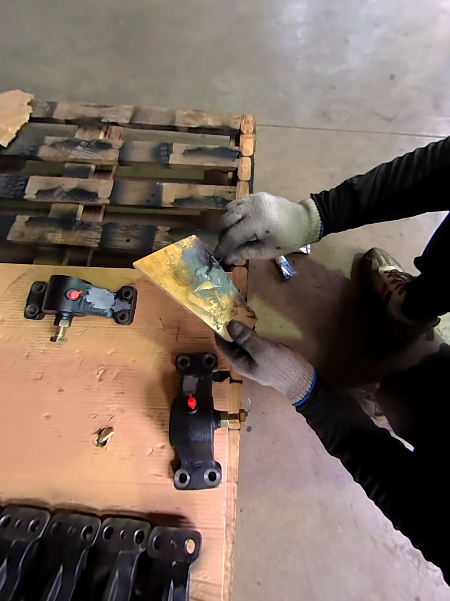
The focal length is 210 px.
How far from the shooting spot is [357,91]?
2.506 feet

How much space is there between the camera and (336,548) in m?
0.452

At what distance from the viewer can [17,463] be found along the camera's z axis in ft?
1.240

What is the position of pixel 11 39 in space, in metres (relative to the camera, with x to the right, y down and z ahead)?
(-0.811, -0.990, 0.811)

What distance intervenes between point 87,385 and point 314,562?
602mm

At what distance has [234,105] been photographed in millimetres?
768

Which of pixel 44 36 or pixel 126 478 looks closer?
pixel 126 478

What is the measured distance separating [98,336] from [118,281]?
12.5cm

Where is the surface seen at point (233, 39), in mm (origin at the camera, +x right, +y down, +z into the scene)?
(33, -1016, 830)

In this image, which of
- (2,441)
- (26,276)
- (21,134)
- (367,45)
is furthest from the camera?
(367,45)

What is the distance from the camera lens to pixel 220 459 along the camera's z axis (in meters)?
0.391

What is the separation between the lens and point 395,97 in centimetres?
75.6

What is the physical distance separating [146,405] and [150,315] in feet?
0.576

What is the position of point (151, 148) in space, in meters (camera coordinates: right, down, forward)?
(-0.198, -0.412, 0.579)

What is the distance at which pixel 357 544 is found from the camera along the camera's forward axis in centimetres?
44.8

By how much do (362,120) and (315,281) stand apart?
0.631 meters

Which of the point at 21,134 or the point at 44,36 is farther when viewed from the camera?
the point at 44,36

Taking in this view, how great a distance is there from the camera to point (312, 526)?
0.468 m

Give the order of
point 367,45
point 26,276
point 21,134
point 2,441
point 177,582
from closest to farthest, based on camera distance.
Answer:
point 177,582, point 2,441, point 26,276, point 21,134, point 367,45

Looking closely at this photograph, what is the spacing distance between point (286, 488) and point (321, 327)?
1.272ft

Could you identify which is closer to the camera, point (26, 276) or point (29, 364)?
point (29, 364)

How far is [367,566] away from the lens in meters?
0.441

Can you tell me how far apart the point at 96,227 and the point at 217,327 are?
16.48 inches
